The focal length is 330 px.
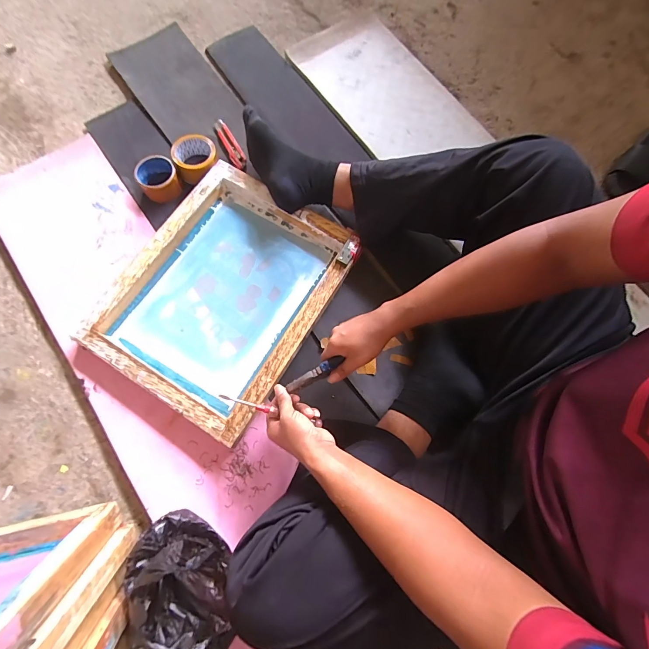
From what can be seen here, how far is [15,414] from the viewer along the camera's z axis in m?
0.608

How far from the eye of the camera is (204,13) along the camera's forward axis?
2.948 ft

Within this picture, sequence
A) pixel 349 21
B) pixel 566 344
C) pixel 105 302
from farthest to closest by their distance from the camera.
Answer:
pixel 349 21
pixel 105 302
pixel 566 344

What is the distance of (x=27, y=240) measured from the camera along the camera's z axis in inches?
27.27

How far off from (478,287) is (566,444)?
198mm

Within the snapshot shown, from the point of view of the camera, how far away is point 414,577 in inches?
13.60

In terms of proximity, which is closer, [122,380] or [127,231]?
[122,380]

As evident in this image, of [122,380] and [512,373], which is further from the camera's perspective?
[122,380]

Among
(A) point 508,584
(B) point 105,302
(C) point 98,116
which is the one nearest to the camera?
(A) point 508,584

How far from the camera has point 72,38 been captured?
33.73 inches

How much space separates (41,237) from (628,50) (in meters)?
1.489

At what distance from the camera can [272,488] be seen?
0.582 meters

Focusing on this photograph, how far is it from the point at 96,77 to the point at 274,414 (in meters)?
0.933

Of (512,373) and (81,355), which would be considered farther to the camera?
(81,355)

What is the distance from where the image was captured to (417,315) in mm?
476

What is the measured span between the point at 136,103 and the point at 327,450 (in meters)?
0.889

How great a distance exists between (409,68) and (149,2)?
73.3 centimetres

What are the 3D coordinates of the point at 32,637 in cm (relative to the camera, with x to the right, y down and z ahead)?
(-31.8, 34.0, 35.4)

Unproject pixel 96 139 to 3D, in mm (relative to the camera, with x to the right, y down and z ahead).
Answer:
(-526, -427, 771)

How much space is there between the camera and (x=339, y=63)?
846 millimetres

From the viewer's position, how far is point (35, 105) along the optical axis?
803 millimetres

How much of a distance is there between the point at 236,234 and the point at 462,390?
1.786ft

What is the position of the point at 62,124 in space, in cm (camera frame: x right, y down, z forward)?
(-62.8, -47.7, 79.9)
